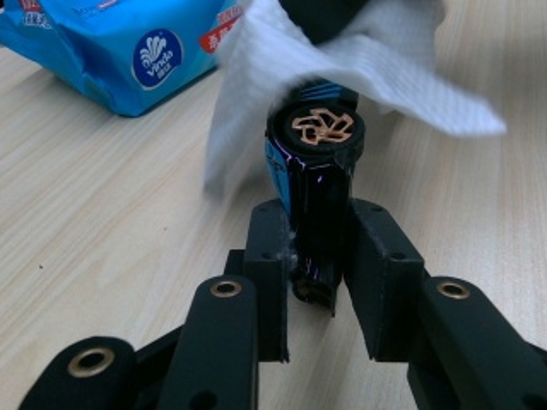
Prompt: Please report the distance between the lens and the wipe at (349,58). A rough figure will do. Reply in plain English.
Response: From the viewpoint of this photo, the wipe at (349,58) is 12 cm away.

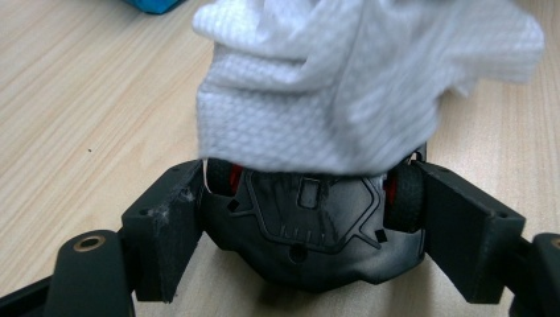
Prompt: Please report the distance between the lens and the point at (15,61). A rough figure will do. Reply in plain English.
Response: From the viewpoint of this photo, the point at (15,61) is 19 cm away.

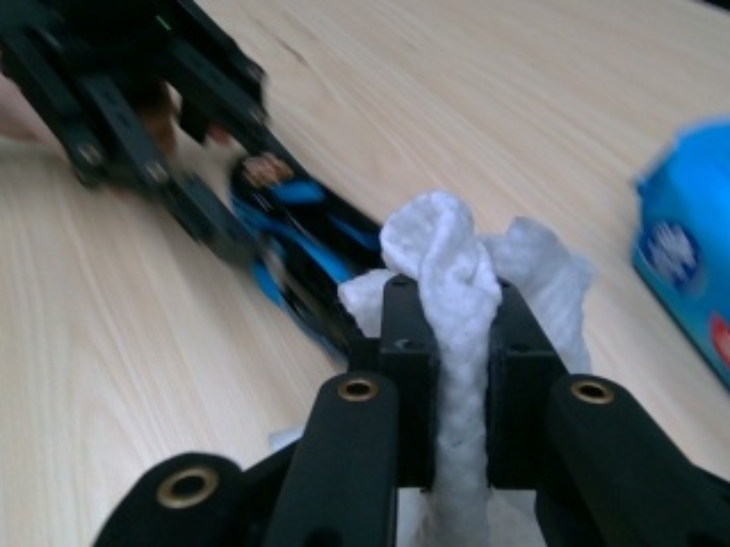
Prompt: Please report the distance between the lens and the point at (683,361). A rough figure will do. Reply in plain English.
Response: From the viewpoint of this photo, the point at (683,361) is 20 cm away.

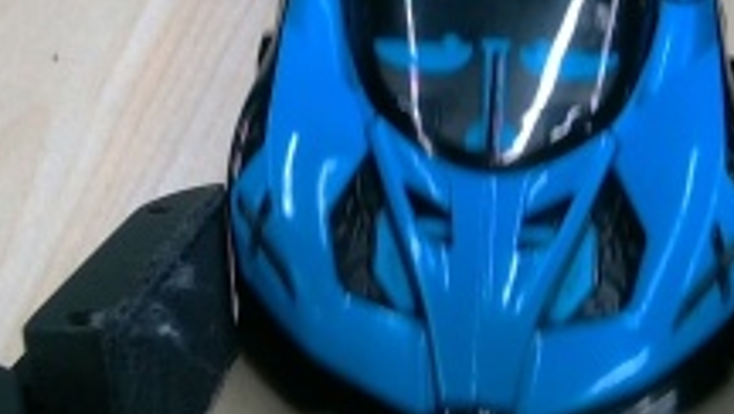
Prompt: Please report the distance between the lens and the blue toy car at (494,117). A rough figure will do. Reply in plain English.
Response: From the viewpoint of this photo, the blue toy car at (494,117) is 9 cm away.

